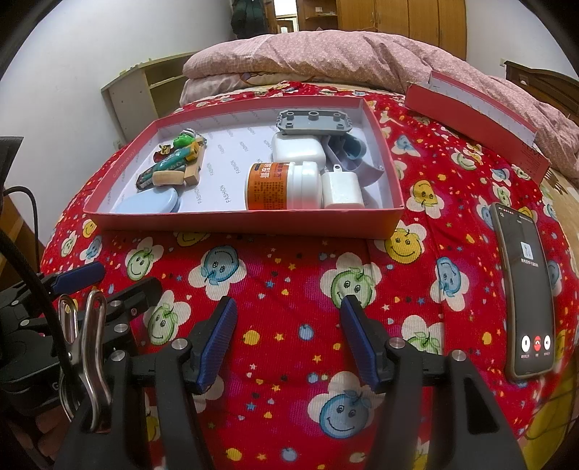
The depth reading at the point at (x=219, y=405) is 9.5 cm.
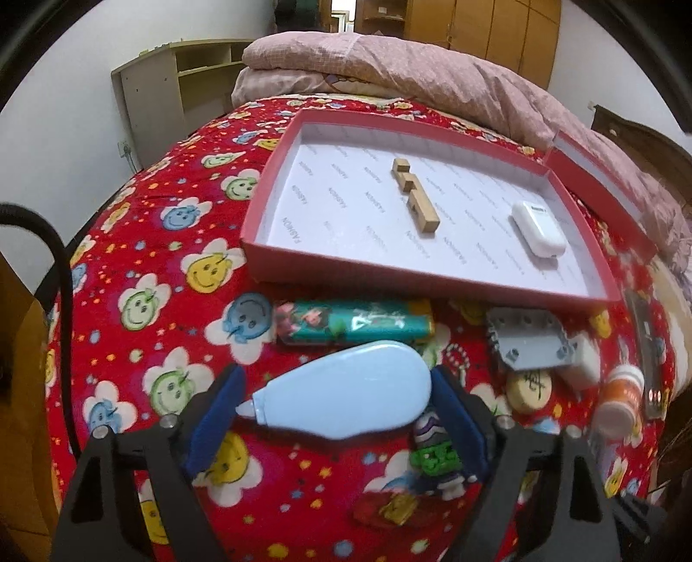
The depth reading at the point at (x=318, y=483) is 9.6 cm.
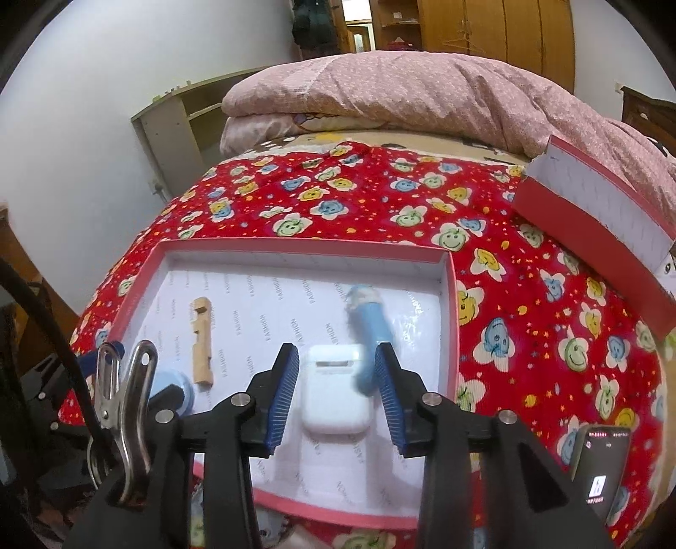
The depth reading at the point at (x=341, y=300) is 19.5 cm.
